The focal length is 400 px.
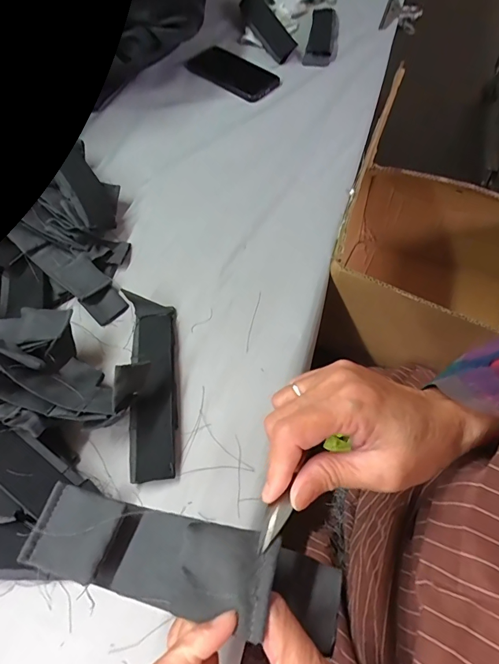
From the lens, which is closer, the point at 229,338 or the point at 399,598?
the point at 399,598

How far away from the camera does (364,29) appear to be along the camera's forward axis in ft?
2.332

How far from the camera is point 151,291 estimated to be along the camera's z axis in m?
0.492

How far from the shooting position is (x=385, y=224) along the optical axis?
0.997m

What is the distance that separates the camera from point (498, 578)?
0.169 meters

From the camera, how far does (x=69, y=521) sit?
0.779 feet

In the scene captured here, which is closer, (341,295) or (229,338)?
(229,338)

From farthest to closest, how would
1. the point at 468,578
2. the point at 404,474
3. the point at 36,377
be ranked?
1. the point at 36,377
2. the point at 404,474
3. the point at 468,578

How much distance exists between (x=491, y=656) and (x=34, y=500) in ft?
1.107

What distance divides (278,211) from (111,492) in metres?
0.393

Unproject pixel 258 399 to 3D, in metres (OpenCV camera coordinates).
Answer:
(0.009, 0.072, 0.420)

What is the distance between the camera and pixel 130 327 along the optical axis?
463 mm

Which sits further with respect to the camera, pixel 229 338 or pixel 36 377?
pixel 229 338

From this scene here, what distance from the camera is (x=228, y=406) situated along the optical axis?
16.56 inches

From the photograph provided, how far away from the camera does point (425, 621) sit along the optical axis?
0.194 meters

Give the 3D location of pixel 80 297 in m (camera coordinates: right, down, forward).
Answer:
(-0.202, -0.042, 0.473)

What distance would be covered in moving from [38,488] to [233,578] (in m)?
0.235

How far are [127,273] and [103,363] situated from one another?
0.128 meters

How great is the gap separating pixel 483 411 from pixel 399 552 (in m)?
0.155

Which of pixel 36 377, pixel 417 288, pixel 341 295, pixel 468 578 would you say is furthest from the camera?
pixel 417 288

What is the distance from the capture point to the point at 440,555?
0.207 m

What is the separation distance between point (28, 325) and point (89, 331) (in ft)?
0.238

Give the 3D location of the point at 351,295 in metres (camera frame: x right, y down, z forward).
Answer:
(0.129, -0.046, 0.500)
